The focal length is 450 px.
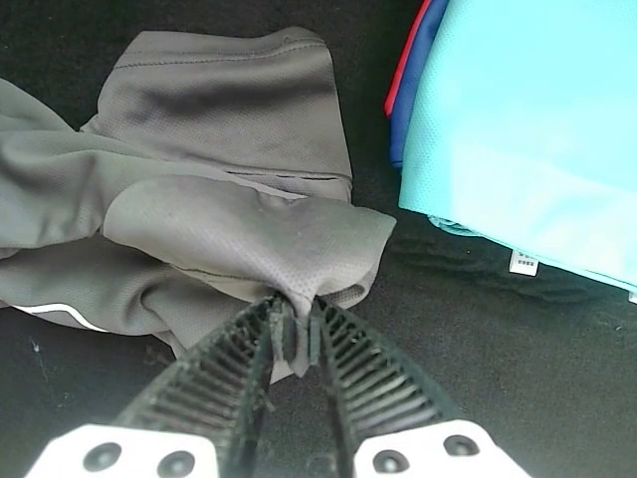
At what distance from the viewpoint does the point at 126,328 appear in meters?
0.205

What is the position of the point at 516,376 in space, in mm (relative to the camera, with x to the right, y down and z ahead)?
(115, 82, 259)

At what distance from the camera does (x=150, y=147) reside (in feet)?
0.730

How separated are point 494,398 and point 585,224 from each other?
11.7 centimetres

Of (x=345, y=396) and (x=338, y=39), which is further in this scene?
(x=338, y=39)

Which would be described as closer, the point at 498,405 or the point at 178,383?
the point at 178,383

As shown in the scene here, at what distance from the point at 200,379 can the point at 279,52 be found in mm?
176

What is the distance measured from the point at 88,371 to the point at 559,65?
0.910 feet

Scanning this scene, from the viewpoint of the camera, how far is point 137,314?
203 mm

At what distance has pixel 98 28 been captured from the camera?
0.227 metres

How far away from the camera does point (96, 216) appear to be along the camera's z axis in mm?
193

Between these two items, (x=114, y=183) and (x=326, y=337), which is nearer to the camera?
(x=326, y=337)

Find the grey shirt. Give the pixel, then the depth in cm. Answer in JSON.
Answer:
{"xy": [229, 229], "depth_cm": 14.1}

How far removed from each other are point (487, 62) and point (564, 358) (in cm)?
17.3

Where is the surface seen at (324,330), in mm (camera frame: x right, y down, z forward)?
(3, 25, 115)

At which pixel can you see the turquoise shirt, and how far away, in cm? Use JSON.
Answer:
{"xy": [528, 129], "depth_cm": 19.2}

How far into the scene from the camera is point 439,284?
25.2 cm

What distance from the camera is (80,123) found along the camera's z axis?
0.755 feet

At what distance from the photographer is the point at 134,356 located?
0.247 meters
